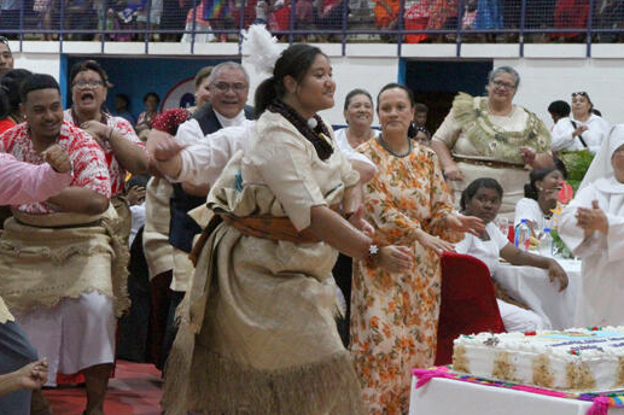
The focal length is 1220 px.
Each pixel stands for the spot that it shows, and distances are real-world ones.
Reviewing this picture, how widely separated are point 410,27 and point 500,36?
3.75ft

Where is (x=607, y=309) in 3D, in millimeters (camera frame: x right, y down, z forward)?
(1393, 482, 5812)

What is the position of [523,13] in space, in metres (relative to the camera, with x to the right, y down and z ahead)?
(2.37, -2.18, 13.93)

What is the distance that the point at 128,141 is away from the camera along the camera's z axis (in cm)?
529

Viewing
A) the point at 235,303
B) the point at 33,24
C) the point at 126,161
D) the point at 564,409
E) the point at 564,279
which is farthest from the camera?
the point at 33,24

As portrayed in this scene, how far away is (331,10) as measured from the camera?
15.4 meters

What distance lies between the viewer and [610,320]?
5799 millimetres

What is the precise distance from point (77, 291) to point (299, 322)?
1486mm

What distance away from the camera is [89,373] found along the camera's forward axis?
552cm

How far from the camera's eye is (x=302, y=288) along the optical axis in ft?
14.1

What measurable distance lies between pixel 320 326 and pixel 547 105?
34.2ft

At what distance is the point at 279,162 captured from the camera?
4.16 metres

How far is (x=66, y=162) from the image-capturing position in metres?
4.50

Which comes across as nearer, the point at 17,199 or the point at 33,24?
the point at 17,199

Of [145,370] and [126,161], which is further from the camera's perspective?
[145,370]

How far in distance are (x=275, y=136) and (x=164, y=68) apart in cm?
1529

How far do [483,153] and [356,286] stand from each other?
2883 millimetres

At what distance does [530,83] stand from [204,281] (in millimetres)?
10437

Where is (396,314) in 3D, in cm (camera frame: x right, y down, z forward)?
(41, 52, 597)

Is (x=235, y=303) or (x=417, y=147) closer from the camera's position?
(x=235, y=303)

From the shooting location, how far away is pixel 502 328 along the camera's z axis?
6174 mm

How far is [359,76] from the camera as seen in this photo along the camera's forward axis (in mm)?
15630

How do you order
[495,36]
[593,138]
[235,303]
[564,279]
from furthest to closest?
[495,36] → [593,138] → [564,279] → [235,303]
